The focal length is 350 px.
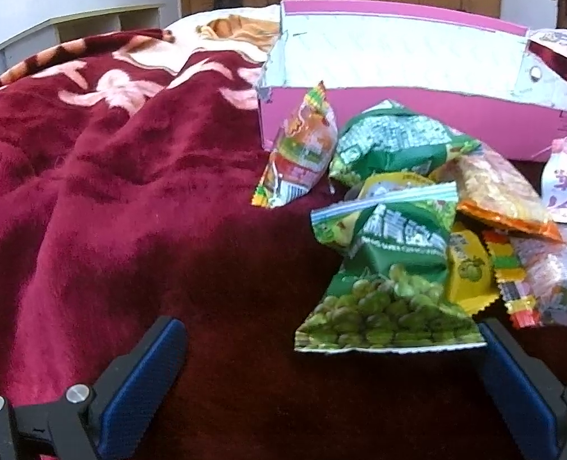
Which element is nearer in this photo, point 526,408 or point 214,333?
point 526,408

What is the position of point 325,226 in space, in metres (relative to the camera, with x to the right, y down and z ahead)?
(0.015, -0.001, 0.120)

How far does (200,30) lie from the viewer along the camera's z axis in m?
0.64

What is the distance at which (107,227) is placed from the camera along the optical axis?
5.94 inches

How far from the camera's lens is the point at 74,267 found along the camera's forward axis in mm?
133

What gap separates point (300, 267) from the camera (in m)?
0.13

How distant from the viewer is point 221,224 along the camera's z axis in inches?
5.66

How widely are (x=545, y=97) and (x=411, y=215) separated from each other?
30.4 centimetres

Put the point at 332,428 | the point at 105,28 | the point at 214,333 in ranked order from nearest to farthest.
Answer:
1. the point at 332,428
2. the point at 214,333
3. the point at 105,28

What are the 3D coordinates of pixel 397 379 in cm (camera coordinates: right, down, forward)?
(3.5, 4.8, 9.7)

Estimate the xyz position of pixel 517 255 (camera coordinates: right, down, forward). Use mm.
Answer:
(93, 11, 115)

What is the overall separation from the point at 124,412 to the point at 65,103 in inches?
13.94

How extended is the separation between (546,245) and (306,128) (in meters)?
0.11

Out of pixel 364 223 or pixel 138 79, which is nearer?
pixel 364 223

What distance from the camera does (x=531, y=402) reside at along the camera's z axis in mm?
58

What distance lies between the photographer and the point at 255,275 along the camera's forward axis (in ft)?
0.42

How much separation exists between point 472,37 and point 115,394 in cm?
40.3

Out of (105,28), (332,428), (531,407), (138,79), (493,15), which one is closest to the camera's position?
(531,407)

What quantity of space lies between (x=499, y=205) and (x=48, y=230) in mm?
211

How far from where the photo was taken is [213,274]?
12.8cm

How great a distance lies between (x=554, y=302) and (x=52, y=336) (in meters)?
0.20

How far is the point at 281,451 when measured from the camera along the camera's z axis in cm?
8.5

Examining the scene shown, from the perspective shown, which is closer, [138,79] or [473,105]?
[473,105]
